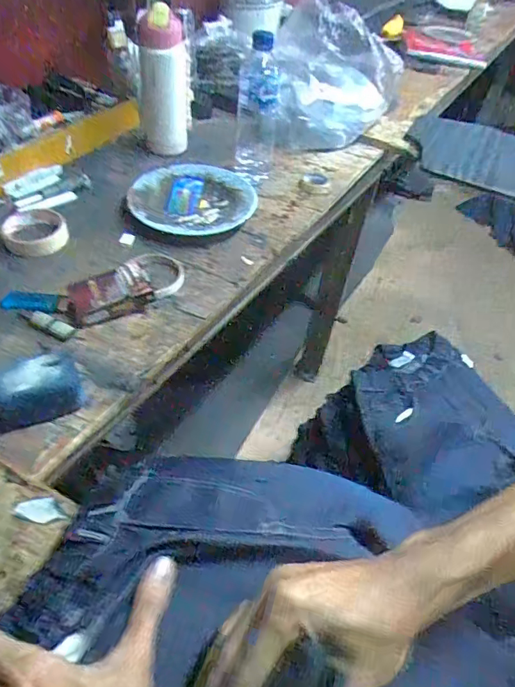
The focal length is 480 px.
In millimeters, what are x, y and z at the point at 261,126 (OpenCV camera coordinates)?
(7, -369, 817)

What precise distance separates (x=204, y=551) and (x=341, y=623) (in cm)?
12.9

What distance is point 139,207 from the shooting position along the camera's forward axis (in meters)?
0.72

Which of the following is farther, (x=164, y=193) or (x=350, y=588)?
(x=164, y=193)

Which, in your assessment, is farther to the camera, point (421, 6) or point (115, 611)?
point (421, 6)

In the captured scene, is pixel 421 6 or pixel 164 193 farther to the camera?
pixel 421 6

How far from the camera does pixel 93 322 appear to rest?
0.57m

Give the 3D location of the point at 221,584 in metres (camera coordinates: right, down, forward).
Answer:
(-0.026, 0.175, 0.347)

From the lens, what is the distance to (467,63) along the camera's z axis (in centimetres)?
147.8

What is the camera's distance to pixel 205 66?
1.04 m

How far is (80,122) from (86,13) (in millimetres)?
168

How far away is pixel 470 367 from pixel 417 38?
44.98 inches

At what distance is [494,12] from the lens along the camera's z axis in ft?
5.88

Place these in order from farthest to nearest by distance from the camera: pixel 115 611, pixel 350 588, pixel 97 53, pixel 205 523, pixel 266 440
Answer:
1. pixel 266 440
2. pixel 97 53
3. pixel 205 523
4. pixel 115 611
5. pixel 350 588

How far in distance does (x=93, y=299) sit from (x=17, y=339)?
9.6cm

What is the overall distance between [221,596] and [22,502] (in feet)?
0.60

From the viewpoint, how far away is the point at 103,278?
0.59 m

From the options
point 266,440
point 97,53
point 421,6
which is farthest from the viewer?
point 421,6

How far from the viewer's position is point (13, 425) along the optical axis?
0.47m

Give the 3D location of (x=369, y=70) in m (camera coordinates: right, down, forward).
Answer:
(0.225, -0.548, 0.964)

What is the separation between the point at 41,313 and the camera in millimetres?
575

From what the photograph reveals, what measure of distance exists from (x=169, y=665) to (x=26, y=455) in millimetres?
241

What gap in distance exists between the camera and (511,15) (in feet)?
6.23
